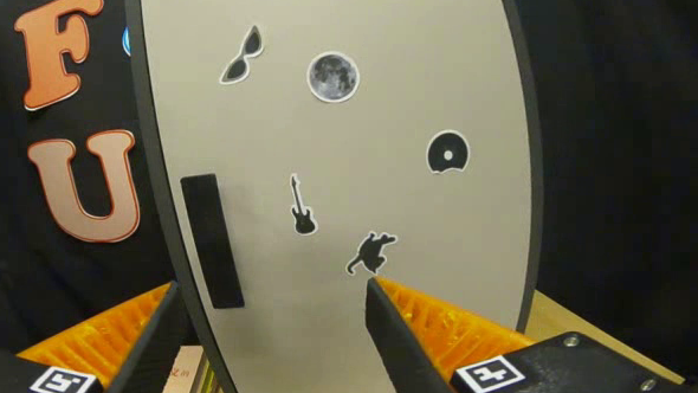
- Next: the shoe cabinet at pixel (318,332) or the dark upright handle at pixel (214,240), which is closer to the camera?
- the dark upright handle
- I'd like the distance from the camera to pixel (289,251). Give it in cm.
- 35.0 cm
- Report the depth value at pixel (137,32). Give it in cm.
- 27.8 cm
- Could you estimate how far pixel (257,212) is from the camera? Give it in cm.
- 33.6 cm
- Please compute the straight-line distance between pixel (137,32) and the shoe cabinet at pixel (318,332). Give it in cm.
- 38.0 cm
- Pixel (269,236) — depth? Give it in cm.
- 34.3 cm
- If you measured from the camera, would pixel (364,236) or pixel (112,32) be closer?
- pixel (364,236)
- does pixel (369,175) exceed 23 cm in distance from the camera
- yes
